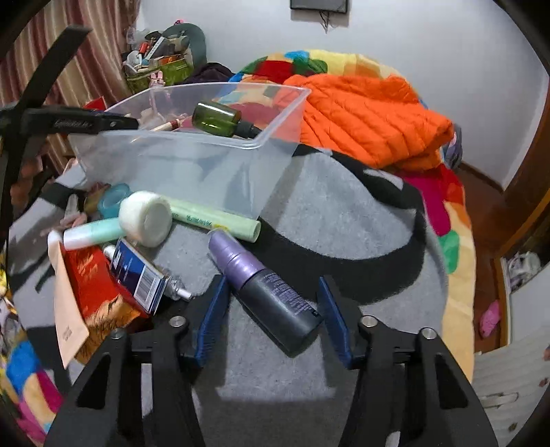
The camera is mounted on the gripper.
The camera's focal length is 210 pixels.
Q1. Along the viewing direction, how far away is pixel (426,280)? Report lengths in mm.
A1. 130 millimetres.

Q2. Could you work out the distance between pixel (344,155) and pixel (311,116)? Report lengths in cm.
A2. 26.6 centimetres.

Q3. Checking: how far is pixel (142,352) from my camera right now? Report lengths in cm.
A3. 6.0 centimetres.

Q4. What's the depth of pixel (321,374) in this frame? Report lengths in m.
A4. 0.096 metres.

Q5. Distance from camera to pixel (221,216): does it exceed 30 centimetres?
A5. No.

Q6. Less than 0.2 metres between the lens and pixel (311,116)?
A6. No.

